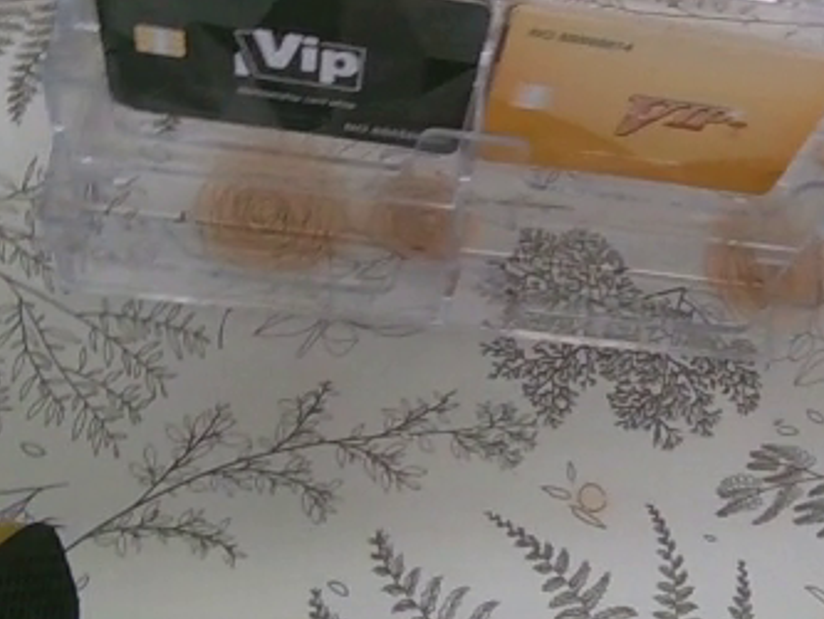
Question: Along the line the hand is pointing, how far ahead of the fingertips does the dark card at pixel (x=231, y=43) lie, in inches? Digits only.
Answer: 6

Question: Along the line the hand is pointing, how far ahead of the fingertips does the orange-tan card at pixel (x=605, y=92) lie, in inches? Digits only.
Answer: 6

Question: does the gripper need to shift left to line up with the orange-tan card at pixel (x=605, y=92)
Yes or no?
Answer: no

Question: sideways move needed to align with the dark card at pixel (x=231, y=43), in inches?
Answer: left: 3

